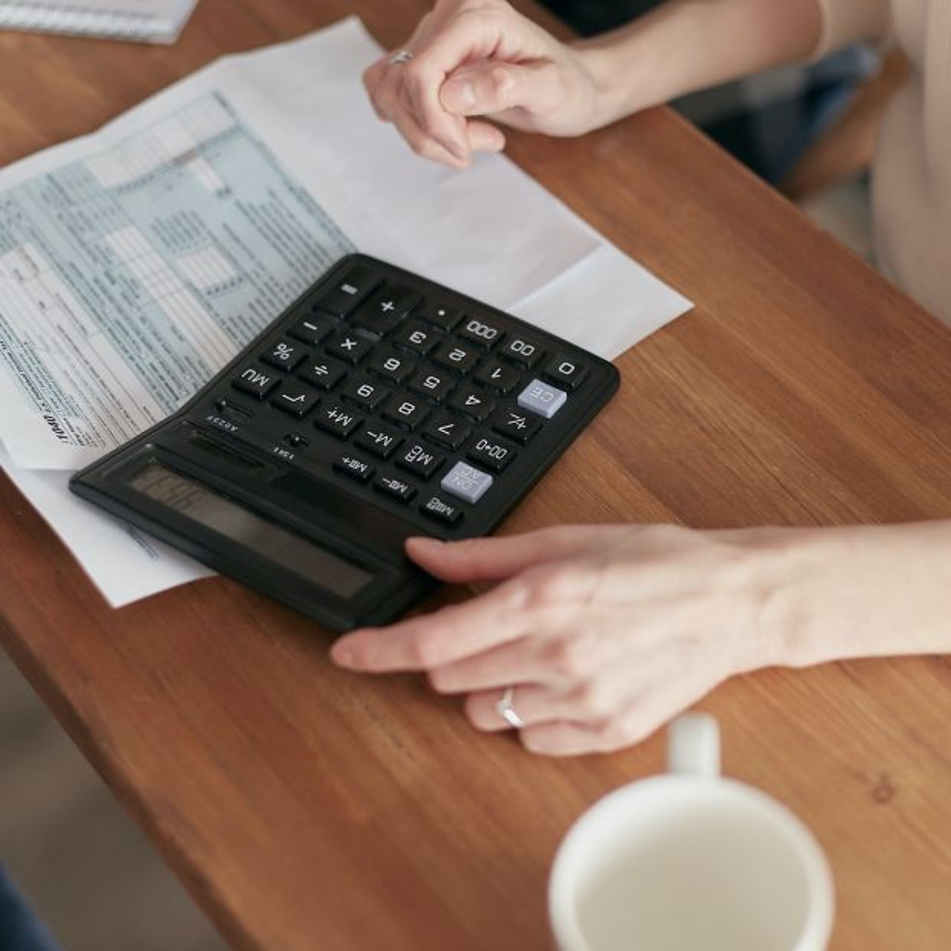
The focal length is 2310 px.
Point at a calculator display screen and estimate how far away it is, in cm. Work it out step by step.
Position in the image: (251, 530)
Edges: (138, 472), (362, 588)
Size in the image = √((362 − 138)² + (588 − 472)²) = 252 px
Real size ≈ 10.4 cm
Distance from the camera = focal length × real size / size in the image = 2310 × 10.4 / 252 = 95.3 cm
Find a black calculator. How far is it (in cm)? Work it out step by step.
Position in the image: (356, 443)
Edges: (130, 521), (604, 360)
Size in the image = √((604 − 130)² + (521 − 360)²) = 501 px
Real size ≈ 21.4 cm
Distance from the camera = focal length × real size / size in the image = 2310 × 21.4 / 501 = 98.7 cm
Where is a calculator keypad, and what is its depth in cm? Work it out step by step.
Position in the image: (401, 394)
Edges: (212, 394), (564, 406)
Size in the image = √((564 − 212)² + (406 − 394)²) = 352 px
Real size ≈ 15.3 cm
Distance from the camera = focal length × real size / size in the image = 2310 × 15.3 / 352 = 100.4 cm
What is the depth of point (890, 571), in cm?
94.2
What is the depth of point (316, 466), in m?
0.98
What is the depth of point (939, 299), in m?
1.20
